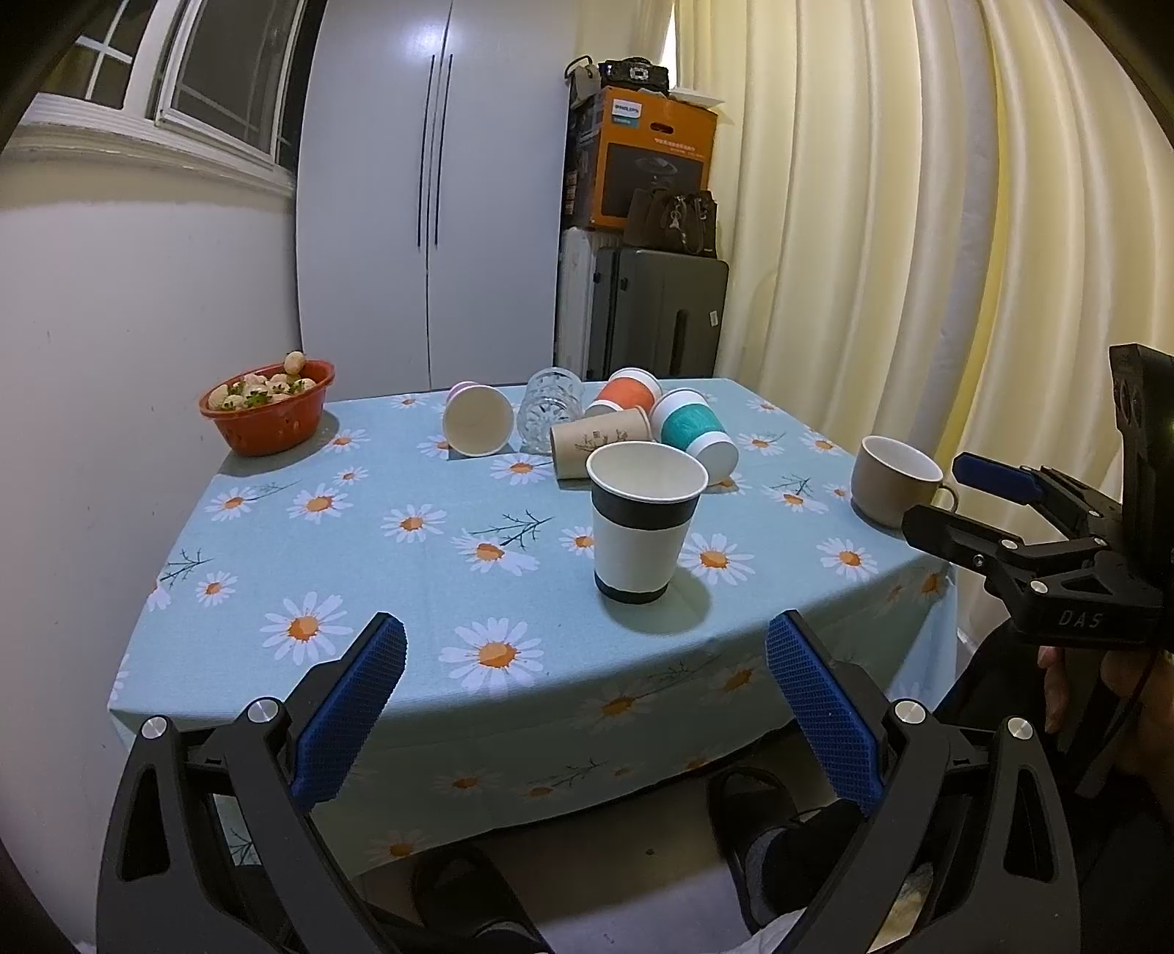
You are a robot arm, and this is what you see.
* **the brown cup @ (x=572, y=442)–the beige mug @ (x=894, y=478) distance (cm):** 31.5
* **estimated width of the black-and-white cup @ (x=633, y=541) (cm):** 6.0
* **the black-and-white cup @ (x=633, y=541) longest dimension (cm):** 10.7
